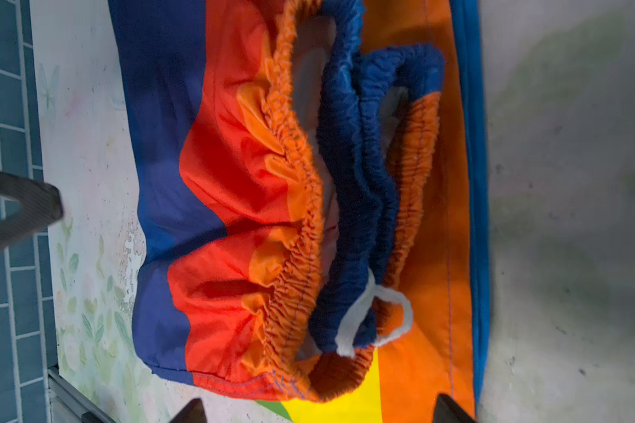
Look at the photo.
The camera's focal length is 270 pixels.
in gripper frame, up/down to the rainbow shorts at <239, 201>? Report lengths in meters. Number only. Use signs: + is up. 0.040
left or right to line up w/ the rainbow shorts at <239, 201>? left
Report the distance the rainbow shorts at <239, 201> lies ahead of the fingertips along the gripper's heading. Report lengths in meters. Number only. 0.087
